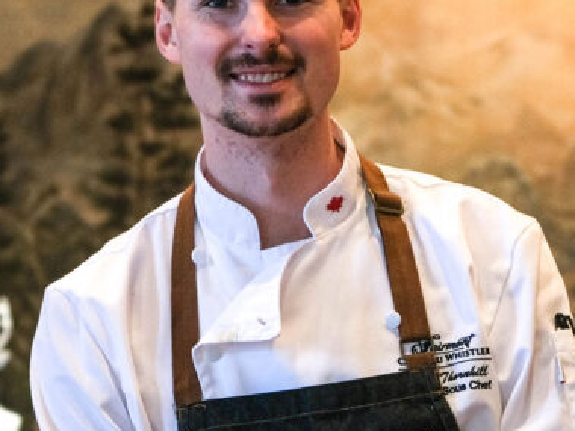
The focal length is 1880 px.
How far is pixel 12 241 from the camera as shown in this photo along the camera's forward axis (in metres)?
5.71

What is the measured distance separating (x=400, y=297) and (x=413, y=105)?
13.2 ft

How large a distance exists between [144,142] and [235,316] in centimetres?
400

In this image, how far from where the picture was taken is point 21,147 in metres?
5.77

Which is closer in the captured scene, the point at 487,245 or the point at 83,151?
the point at 487,245

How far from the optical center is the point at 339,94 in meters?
5.71

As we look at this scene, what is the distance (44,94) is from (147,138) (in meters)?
0.35

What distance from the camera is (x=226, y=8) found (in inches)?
70.9

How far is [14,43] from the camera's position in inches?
230

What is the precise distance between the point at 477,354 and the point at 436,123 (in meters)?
4.02

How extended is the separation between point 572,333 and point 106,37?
13.7 ft

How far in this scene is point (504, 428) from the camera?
1733 millimetres

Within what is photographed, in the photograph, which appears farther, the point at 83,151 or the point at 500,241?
the point at 83,151

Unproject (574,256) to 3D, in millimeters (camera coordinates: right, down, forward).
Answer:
(836, 121, 5599)

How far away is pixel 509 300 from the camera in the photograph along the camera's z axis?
175 cm

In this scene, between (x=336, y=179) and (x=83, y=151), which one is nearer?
(x=336, y=179)

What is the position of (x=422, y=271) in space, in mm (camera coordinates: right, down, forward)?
(129, 54, 1815)

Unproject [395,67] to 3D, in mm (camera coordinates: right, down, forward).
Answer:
(324, -447, 5766)

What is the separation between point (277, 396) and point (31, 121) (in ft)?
13.6

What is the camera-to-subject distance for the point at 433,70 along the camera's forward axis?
575 centimetres

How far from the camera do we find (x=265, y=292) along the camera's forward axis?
5.85 ft
